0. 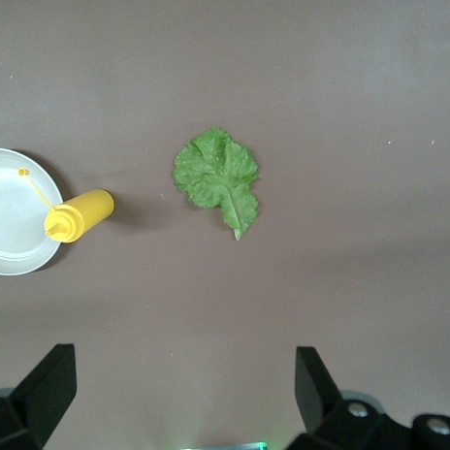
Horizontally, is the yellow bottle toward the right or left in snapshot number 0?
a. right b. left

b.

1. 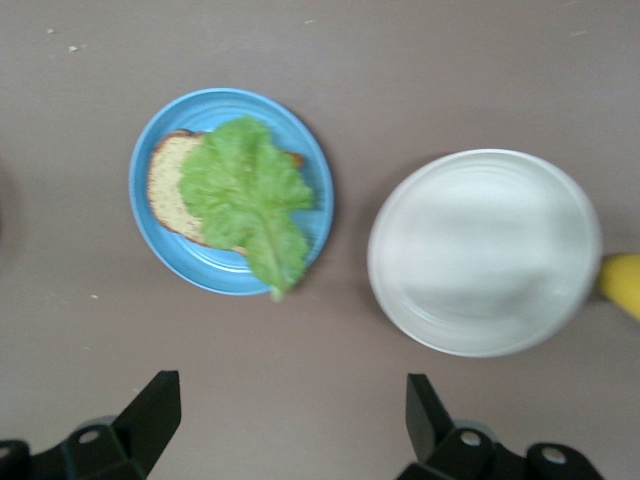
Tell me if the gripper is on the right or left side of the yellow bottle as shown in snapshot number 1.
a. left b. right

a.

